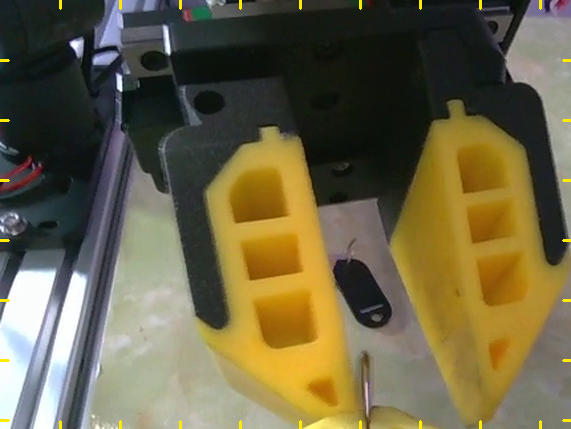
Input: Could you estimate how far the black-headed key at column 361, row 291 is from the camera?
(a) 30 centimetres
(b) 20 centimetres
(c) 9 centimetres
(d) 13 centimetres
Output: a
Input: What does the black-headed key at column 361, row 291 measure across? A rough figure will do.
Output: 2 centimetres
